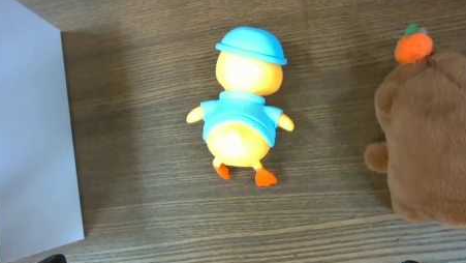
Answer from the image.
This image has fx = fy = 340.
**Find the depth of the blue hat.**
23.7 centimetres

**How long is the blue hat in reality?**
4.2 centimetres

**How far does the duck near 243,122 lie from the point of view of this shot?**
22.8 centimetres

